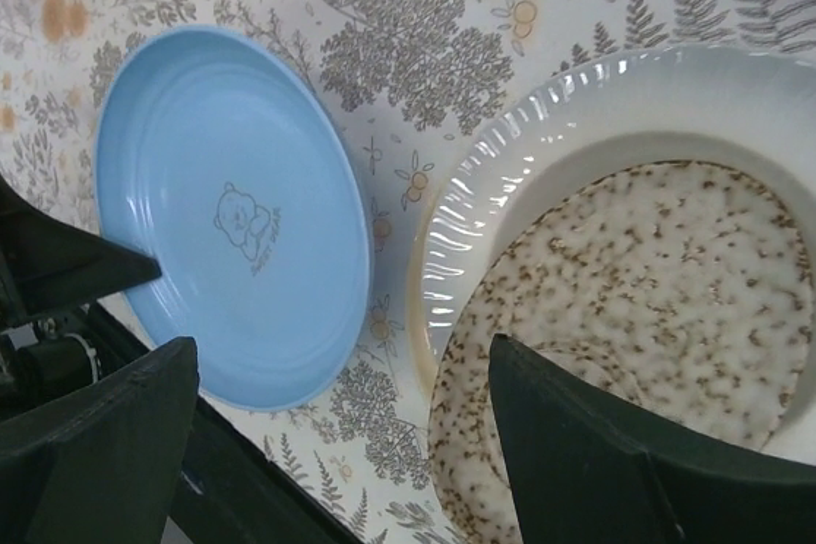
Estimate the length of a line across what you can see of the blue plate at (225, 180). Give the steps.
Actual size ~ 18.9 cm
Edge pixels: (164, 34), (305, 402)
Size in the image = sqrt((305 - 164)**2 + (402 - 34)**2) = 394 px
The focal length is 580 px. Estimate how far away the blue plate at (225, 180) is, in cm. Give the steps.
Distance = focal length * actual size / size in the image = 580 * 18.9 / 394 = 27.8 cm
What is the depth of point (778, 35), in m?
0.212
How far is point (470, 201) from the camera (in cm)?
25.0
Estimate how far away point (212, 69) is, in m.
0.281
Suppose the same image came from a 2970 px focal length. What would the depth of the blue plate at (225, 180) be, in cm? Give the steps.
Distance = focal length * actual size / size in the image = 2970 * 18.9 / 394 = 142.5 cm
